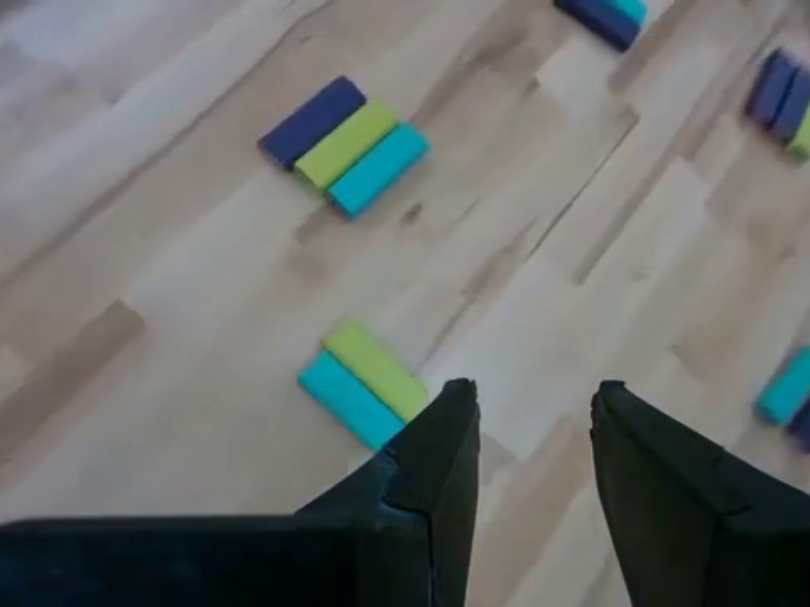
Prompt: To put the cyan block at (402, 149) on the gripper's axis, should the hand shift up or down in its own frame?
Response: The gripper should go up.

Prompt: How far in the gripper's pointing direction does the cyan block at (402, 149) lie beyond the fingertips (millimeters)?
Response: 290mm in the pointing direction.

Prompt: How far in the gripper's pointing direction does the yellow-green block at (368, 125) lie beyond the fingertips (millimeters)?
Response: 291mm in the pointing direction.

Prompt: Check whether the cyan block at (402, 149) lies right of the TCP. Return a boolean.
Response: False

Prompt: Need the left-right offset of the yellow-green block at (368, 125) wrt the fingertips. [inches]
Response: 3.6in left.

